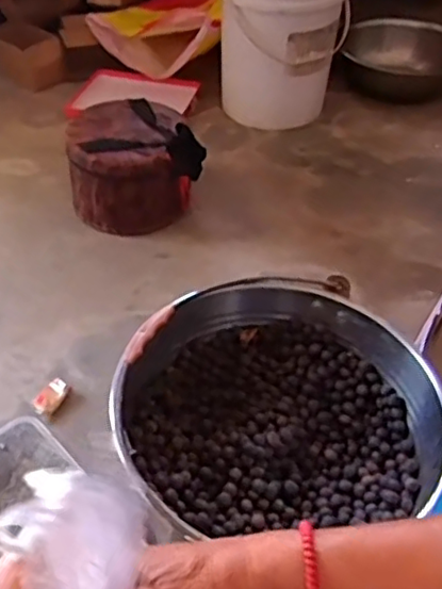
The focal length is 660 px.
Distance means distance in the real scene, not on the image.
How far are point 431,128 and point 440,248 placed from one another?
51.0 cm

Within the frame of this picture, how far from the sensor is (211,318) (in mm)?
797

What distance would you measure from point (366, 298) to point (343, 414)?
505 mm

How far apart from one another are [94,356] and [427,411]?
55.5 centimetres

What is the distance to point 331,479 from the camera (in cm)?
71.6

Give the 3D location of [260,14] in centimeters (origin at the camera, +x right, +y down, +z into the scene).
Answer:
(8.6, -61.4, 141.2)

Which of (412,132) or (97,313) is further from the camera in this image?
(412,132)

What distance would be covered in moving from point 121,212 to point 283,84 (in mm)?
572

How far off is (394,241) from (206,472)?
0.795m

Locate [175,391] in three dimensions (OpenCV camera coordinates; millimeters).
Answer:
(-54, 109, 761)

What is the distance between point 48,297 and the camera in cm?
118.9

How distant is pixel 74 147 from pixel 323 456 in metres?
0.789

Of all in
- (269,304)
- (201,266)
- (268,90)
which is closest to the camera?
(269,304)

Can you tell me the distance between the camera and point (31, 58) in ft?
5.479

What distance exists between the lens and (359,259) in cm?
129.4

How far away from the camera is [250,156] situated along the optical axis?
5.077 ft

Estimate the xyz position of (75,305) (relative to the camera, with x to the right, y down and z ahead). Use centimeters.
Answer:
(-26.5, 1.8, 117.6)

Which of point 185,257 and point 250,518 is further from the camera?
point 185,257

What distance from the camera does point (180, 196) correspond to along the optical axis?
4.214ft

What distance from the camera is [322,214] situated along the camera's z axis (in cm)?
140.0

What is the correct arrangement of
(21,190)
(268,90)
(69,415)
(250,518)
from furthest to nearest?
(268,90), (21,190), (69,415), (250,518)

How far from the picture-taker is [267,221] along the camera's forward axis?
1.366 metres

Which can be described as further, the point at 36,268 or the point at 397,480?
the point at 36,268
